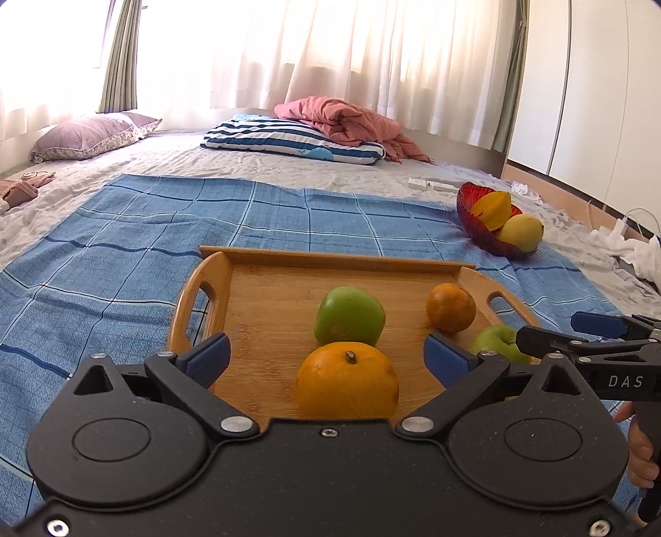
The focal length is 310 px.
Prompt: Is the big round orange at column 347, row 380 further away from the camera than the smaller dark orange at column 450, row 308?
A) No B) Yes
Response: A) No

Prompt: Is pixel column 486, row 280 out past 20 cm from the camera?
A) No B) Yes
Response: B) Yes

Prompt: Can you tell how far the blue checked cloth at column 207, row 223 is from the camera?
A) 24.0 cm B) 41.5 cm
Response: B) 41.5 cm

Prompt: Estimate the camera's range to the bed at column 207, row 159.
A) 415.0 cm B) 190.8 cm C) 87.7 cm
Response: C) 87.7 cm

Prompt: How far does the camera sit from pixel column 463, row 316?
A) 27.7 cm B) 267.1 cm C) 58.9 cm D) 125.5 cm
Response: A) 27.7 cm

